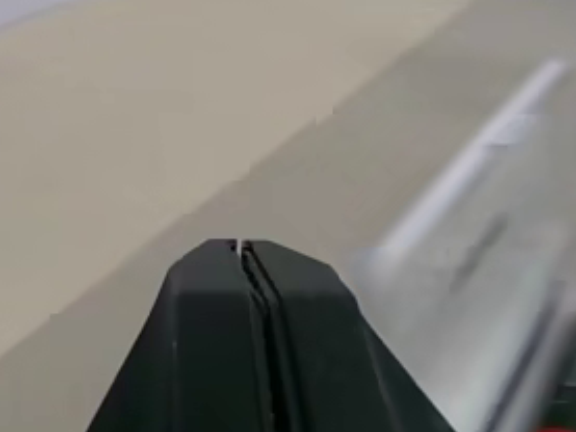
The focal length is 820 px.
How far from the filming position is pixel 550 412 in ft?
0.928

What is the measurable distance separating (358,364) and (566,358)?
26.2cm

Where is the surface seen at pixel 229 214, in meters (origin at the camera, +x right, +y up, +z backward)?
(-0.033, 0.001, -0.455)

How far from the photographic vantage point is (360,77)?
64.9cm

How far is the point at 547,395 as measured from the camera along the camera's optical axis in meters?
0.296

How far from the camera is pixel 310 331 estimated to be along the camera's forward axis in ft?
0.237

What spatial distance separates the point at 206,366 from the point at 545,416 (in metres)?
0.240

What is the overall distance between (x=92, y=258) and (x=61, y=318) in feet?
0.179

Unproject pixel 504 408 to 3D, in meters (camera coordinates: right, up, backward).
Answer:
(0.075, -0.068, -0.299)

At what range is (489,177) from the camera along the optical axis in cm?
26.5

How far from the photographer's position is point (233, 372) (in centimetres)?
6.7

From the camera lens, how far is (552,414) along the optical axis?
28.1cm

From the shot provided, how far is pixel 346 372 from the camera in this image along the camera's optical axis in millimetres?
69

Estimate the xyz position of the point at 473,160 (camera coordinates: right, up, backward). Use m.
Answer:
(0.055, 0.017, -0.255)

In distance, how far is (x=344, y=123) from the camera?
0.564 m

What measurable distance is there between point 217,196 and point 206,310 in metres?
0.405
